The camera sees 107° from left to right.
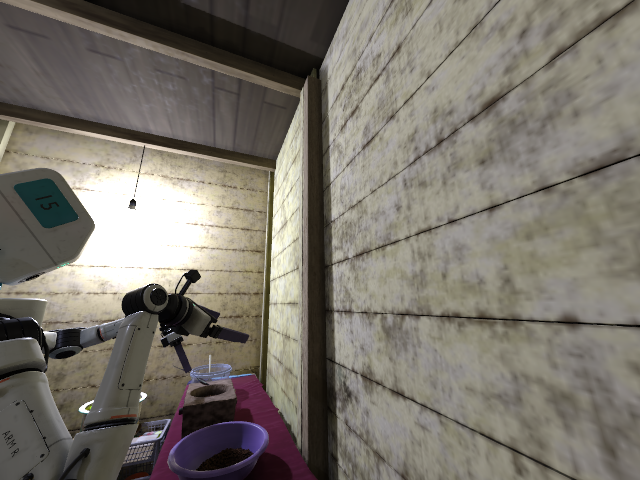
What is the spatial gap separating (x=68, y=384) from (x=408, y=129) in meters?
2.137

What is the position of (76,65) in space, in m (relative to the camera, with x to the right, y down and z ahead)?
(-1.255, -0.900, 1.228)

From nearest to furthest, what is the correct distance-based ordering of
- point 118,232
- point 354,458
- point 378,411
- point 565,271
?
point 565,271
point 378,411
point 354,458
point 118,232

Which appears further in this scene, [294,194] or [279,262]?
[279,262]

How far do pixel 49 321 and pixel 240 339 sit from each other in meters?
1.585

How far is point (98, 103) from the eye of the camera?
145.9 cm

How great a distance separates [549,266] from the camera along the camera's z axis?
0.305m

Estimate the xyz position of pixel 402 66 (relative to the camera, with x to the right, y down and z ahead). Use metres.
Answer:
(0.215, -0.451, 0.620)

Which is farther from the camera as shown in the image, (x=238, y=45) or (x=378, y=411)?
(x=238, y=45)

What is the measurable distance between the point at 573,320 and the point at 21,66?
2294 millimetres

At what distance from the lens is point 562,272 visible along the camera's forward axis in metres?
0.293

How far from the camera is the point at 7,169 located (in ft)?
4.898

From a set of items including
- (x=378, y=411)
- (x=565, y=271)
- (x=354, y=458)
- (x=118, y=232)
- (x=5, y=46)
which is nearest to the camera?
(x=565, y=271)

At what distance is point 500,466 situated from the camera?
1.104ft

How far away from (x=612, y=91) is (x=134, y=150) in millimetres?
2361

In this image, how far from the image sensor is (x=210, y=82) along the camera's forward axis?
1.332 metres

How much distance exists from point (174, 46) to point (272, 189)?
1.087 metres

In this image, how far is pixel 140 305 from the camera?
1.492 ft

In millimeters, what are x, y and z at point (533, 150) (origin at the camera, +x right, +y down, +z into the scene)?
(298, -125, 333)

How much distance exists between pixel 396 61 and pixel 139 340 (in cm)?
87.9

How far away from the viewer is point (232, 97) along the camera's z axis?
4.692 ft

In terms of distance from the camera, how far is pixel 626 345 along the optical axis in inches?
9.58

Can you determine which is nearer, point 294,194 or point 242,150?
point 294,194
